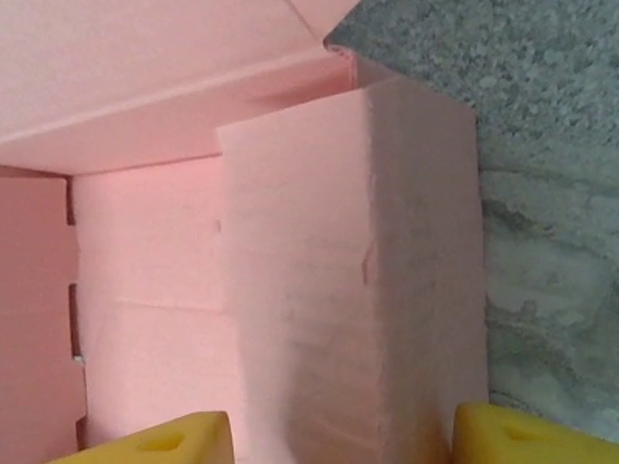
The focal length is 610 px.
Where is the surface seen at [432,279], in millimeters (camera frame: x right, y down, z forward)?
(20, 8, 96)

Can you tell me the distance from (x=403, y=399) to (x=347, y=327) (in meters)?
0.013

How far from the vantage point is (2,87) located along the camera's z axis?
0.402 feet

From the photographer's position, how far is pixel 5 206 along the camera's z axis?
0.185 m

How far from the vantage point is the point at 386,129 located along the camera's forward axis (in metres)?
0.085

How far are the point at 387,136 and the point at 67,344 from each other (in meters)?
0.155

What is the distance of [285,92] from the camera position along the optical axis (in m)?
0.103

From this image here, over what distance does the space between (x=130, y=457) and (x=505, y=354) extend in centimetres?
7.3

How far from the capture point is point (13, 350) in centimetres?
18.8

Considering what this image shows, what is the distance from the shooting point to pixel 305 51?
89 mm

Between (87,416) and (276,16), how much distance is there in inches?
6.71

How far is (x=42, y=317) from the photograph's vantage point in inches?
7.67

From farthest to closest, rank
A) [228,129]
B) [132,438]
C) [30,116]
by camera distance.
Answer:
[30,116]
[228,129]
[132,438]

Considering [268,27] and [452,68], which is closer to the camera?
[268,27]

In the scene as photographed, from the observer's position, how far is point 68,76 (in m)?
0.112

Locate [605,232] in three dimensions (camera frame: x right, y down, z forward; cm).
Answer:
(5.2, 0.0, 10.3)

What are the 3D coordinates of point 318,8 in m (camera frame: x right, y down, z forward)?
(0.001, -0.029, 0.077)

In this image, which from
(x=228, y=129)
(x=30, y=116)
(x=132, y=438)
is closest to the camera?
(x=132, y=438)

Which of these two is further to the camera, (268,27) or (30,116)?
(30,116)

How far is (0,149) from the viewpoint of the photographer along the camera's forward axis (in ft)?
0.541

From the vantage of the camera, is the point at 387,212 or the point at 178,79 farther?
the point at 178,79

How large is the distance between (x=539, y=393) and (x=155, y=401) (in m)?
0.112

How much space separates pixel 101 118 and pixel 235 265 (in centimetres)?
4.9
